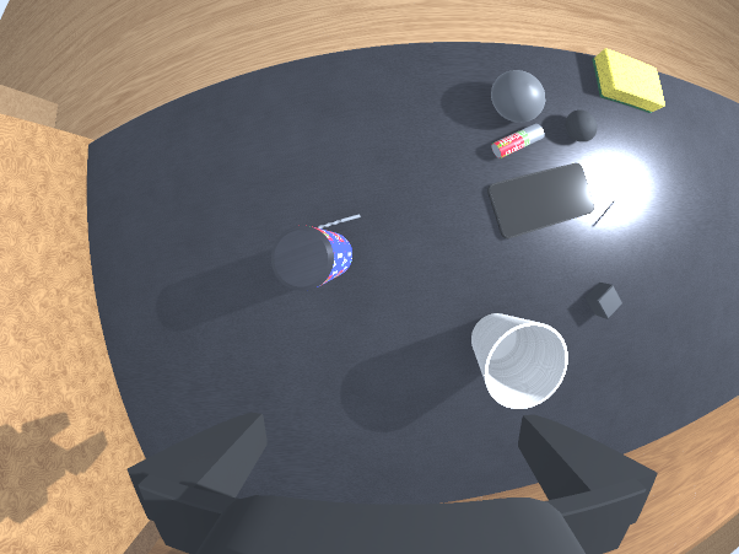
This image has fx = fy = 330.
Is the cup within a radius of 10 centimeters around the gripper fingertips? (yes/no)

no

Align with the block @ (604,300): left or right?

right

Left or right: where is the drill bit @ (341,220) relative to the jaws?

left

how far left or right do the fingers have to go to be in line with the battery
Give it in cm. Roughly is fine.

15 centimeters right

Which way is the phone from the hand, and how far along each of the hand's axes (cm)? Roughly is fine.

18 centimeters right, then 14 centimeters up, then 28 centimeters forward

